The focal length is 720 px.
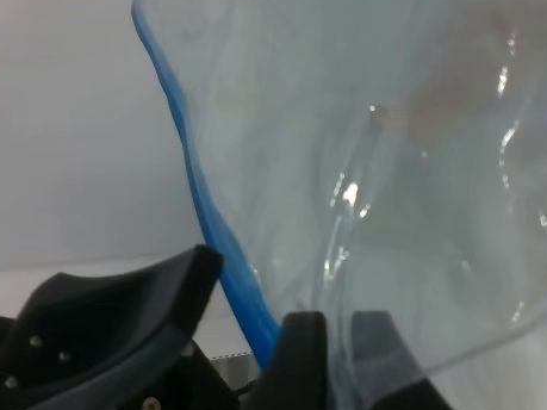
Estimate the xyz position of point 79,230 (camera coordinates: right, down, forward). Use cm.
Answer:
(-22.2, 2.9, 85.6)

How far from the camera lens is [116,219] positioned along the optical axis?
33.74 inches

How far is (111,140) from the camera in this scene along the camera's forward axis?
0.786 m

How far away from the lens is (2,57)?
707 mm

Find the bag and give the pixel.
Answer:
[435,129]

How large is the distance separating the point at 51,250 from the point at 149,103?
0.225m

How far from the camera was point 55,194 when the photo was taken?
2.680 ft

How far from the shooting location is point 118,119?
77.2 centimetres

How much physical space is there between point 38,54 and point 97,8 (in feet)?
0.240

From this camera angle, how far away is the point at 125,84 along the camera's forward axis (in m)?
0.747

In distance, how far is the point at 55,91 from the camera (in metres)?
0.738

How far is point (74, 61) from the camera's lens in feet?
2.366

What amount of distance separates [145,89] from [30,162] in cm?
14.7

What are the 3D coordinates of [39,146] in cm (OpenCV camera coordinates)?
(-24.2, -6.2, 77.5)
